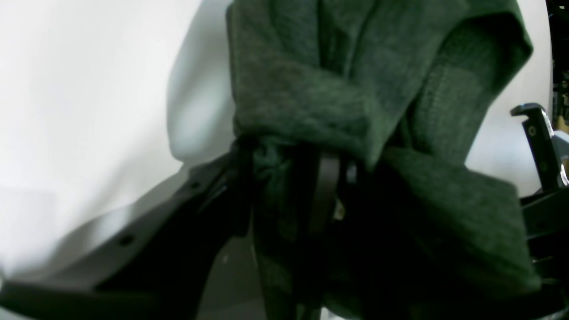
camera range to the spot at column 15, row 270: 8.2 cm
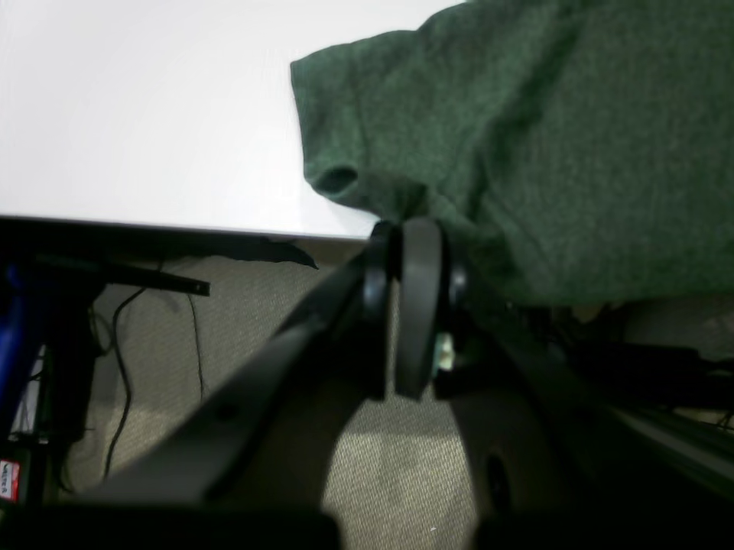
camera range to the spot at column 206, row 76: 16.7 cm
